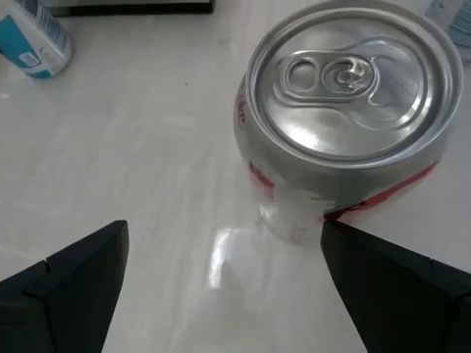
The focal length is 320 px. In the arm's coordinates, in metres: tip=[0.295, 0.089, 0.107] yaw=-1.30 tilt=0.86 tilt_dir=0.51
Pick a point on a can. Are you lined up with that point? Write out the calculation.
Can: pixel (348, 93)
Spot straight below the gripper: (257, 282)
Offset right in the picture ≈ 0.042 m
Offset up in the picture ≈ 0.028 m
Picture right, in the arm's axes = (cos(yaw), sin(yaw)) = (cos(-1.30), sin(-1.30)) = (0.267, -0.964)
Picture up, in the arm's axes = (-sin(yaw), cos(yaw)) = (0.964, 0.267)
Move = offset right × picture right + offset up × picture up = 0.042 × (0.267, -0.964) + 0.028 × (0.964, 0.267) = (0.038, -0.033) m
Target = tip + move = (0.295, 0.089) + (0.038, -0.033) = (0.333, 0.056) m
Distance to move = √(0.038² + (-0.033)²) = 0.050 m
Lined up (within 0.02 m)? 0.050 ≥ 0.02, so no
